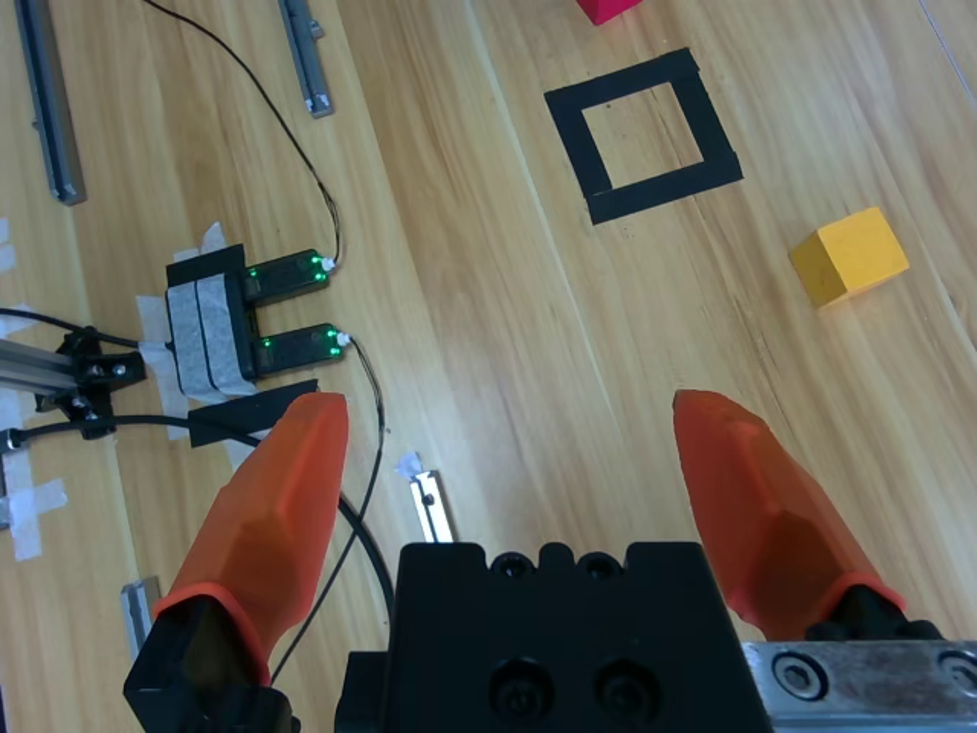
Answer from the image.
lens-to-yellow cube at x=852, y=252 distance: 33.3 cm.
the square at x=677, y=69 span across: 10.2 cm.
